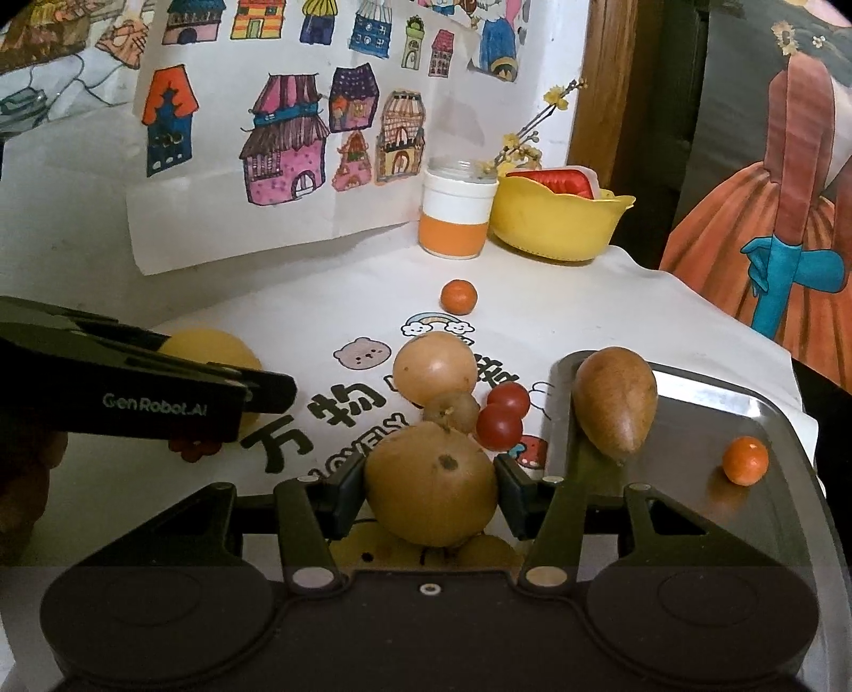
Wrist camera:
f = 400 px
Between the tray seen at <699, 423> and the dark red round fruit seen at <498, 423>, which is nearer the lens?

The dark red round fruit

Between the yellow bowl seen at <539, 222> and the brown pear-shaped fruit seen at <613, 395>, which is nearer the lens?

The brown pear-shaped fruit

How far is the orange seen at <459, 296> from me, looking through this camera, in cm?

32.1cm

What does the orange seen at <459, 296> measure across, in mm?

30mm

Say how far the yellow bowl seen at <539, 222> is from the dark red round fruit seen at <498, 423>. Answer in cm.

31.5cm

